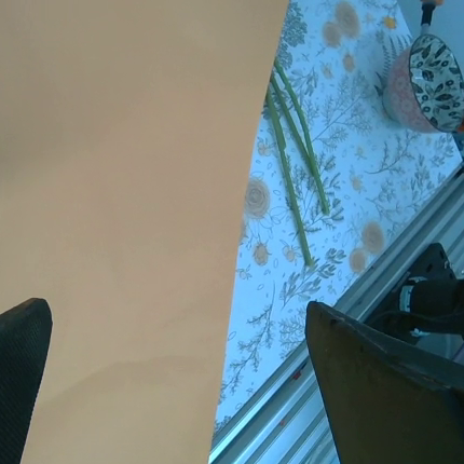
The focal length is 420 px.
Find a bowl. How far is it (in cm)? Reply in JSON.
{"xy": [425, 87], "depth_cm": 53.6}
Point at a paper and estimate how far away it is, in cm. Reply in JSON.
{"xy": [49, 147], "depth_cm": 31.5}
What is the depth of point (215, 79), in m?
0.398
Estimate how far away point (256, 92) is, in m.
0.422
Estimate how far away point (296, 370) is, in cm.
42.2
